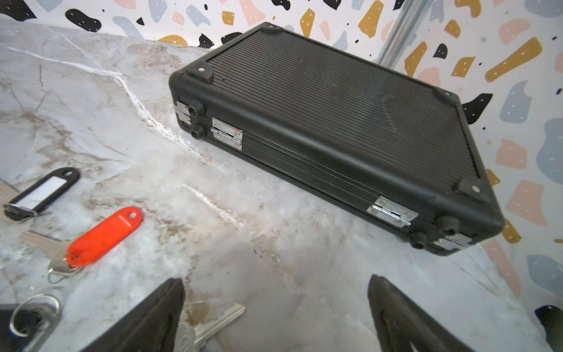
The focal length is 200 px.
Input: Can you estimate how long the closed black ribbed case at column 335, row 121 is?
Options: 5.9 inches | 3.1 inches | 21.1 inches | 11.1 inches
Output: 11.1 inches
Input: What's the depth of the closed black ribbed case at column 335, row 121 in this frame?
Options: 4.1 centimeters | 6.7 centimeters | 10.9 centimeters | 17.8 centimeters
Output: 17.8 centimeters
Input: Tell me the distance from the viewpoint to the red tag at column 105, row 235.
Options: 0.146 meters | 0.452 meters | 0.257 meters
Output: 0.146 meters
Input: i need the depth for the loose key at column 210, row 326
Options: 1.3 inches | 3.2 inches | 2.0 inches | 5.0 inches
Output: 5.0 inches
